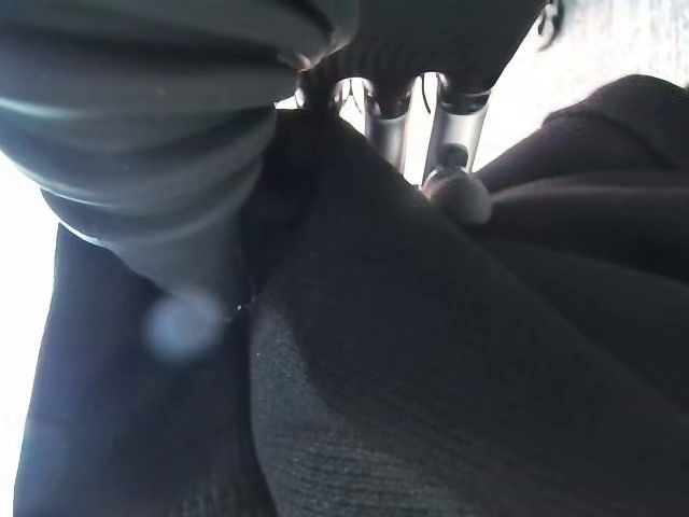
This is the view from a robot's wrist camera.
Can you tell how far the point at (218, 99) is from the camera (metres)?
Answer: 0.047
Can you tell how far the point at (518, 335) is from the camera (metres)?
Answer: 0.061
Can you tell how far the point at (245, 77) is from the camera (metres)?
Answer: 0.047
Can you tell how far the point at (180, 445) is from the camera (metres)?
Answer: 0.064
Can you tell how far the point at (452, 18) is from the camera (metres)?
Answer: 0.068
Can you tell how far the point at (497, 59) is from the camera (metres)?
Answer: 0.081
